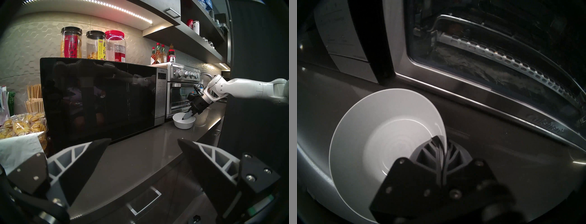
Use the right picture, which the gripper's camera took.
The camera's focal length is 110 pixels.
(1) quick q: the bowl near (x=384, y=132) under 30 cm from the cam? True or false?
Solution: True
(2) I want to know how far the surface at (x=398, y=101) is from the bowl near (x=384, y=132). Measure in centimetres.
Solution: Close to 4.7 cm.
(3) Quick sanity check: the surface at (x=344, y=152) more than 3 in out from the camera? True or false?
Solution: True
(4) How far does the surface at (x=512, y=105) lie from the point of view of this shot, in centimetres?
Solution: It's roughly 10.6 cm from the lens.
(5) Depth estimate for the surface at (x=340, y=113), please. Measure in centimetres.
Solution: The depth is 14.5 cm.
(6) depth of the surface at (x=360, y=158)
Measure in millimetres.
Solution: 114 mm or so.
